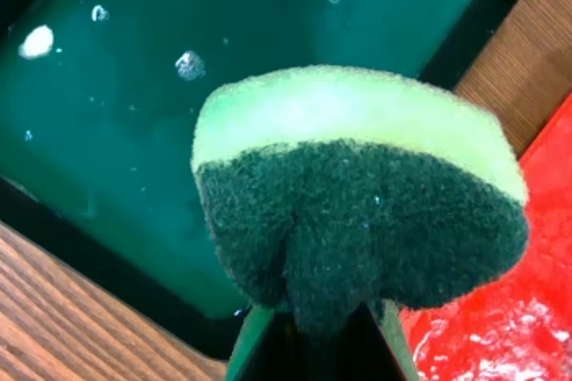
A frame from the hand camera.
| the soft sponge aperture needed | 4.5 centimeters. |
